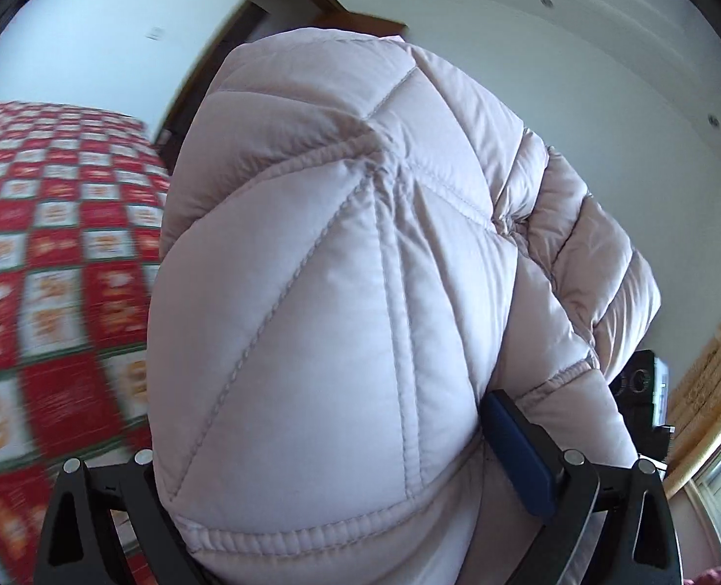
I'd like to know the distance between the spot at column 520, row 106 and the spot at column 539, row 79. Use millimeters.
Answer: approx 298 mm
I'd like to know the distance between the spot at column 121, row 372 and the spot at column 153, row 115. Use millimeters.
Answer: approx 2396 mm
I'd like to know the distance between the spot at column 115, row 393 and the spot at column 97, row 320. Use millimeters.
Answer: approx 121 mm
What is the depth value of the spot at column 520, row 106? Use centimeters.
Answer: That's 149.8 cm.
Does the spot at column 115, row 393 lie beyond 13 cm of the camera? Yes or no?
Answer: Yes
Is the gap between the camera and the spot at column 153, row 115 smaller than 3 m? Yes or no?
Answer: Yes
